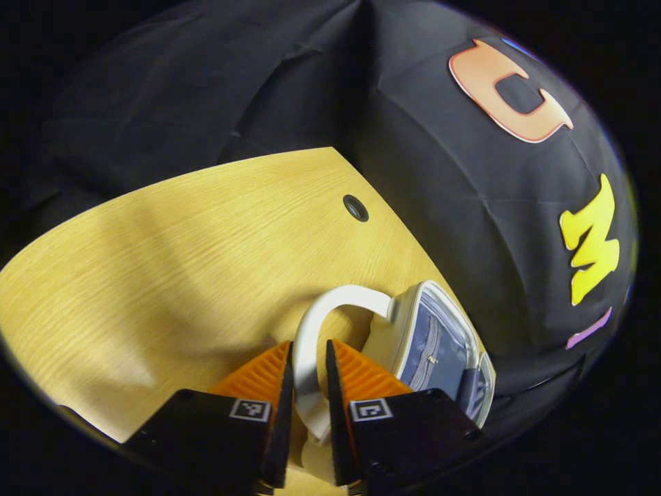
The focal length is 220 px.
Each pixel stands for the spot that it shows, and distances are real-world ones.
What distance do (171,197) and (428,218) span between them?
45.2cm

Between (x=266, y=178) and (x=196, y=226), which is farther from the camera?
(x=266, y=178)

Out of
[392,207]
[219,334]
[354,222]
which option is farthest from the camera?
[392,207]

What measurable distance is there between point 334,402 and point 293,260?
149mm

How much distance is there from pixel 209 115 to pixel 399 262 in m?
0.499

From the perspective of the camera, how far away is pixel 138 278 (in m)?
0.100

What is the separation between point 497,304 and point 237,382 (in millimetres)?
638

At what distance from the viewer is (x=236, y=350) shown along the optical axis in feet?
0.406

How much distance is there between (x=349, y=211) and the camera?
1.062 feet

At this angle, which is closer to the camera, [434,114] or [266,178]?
[266,178]

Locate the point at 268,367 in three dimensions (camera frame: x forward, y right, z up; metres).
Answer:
(0.093, -0.030, -0.069)

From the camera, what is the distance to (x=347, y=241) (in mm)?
279

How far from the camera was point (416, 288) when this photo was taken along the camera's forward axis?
0.609 ft

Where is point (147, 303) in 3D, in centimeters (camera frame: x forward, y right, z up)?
(9.8, -11.3, -3.9)

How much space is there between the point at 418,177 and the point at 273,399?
17.91 inches

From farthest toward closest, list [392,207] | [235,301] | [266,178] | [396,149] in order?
[392,207]
[396,149]
[266,178]
[235,301]

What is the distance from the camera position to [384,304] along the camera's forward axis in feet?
0.584

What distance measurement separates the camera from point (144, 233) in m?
0.115

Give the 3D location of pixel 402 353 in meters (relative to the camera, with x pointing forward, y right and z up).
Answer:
(0.126, 0.049, -0.078)

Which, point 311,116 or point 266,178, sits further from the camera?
point 311,116

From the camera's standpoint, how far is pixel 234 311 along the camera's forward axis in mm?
139

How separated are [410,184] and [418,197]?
0.112 feet

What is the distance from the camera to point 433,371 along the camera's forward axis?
0.180 meters
